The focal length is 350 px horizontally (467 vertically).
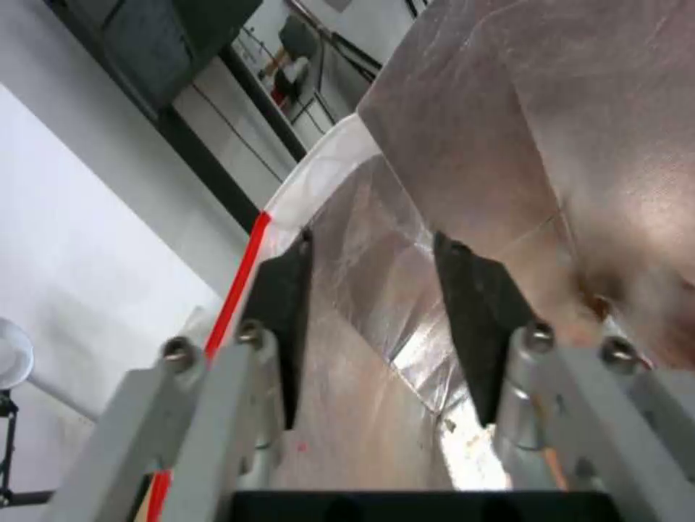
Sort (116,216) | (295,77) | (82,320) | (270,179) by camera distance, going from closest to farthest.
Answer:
(116,216) < (82,320) < (270,179) < (295,77)

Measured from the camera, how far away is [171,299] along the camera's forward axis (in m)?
0.825

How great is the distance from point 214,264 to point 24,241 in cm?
37.8

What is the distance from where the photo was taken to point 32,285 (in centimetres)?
79.2

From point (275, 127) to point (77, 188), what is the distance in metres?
0.654

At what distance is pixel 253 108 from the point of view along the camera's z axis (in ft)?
3.873

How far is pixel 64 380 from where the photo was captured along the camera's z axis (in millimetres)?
937

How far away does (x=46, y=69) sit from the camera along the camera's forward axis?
66.8 cm

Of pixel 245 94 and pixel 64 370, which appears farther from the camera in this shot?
pixel 245 94

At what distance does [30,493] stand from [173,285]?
51.6 centimetres

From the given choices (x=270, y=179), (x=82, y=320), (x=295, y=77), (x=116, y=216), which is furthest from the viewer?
(x=295, y=77)

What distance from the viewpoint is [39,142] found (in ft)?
2.106

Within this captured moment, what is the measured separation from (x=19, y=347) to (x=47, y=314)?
0.119 meters

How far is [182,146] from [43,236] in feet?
1.050

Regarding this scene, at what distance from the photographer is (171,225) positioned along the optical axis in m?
0.791

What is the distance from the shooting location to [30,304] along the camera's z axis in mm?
816

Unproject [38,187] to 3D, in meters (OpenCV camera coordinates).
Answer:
(-0.606, -0.108, 0.683)

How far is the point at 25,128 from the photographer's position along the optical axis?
0.629m

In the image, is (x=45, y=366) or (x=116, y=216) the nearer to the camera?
(x=116, y=216)

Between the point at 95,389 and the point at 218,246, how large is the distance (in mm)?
469

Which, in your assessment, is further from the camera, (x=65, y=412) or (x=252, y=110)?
(x=252, y=110)

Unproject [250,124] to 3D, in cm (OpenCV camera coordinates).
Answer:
(-31.7, -32.9, 112.9)

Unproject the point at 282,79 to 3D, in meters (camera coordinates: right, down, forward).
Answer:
(-0.344, -0.699, 1.805)
